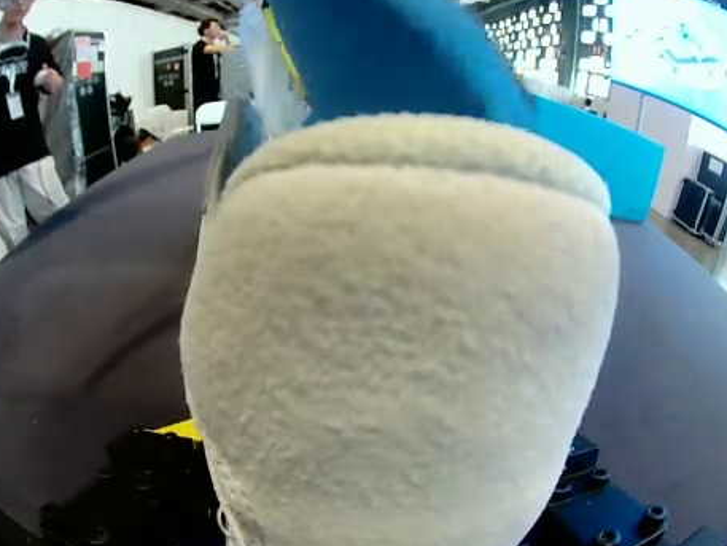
**The spot at <603, 387> is how far from the camera in m?**
~0.147 metres

**How far off is the spot at <543, 241> from whoever took this picture in m?**
~0.040 metres

**how far between the spot at <139, 46> and the spot at <621, 134>
(in m)**
~5.079 metres

**What's the camera depth reading for the spot at <183, 152> in m?**
~0.577 metres

**What's the camera depth reading for the spot at <107, 69> in m?**
~2.429 metres

